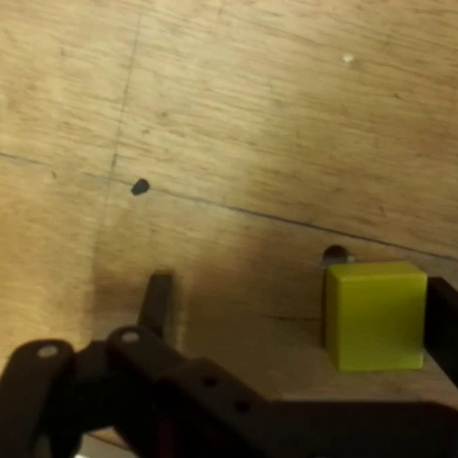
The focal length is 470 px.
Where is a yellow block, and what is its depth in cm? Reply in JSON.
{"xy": [378, 317], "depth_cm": 14.5}
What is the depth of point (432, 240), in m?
0.16
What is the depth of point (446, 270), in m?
0.16
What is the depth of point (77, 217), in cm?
15.5
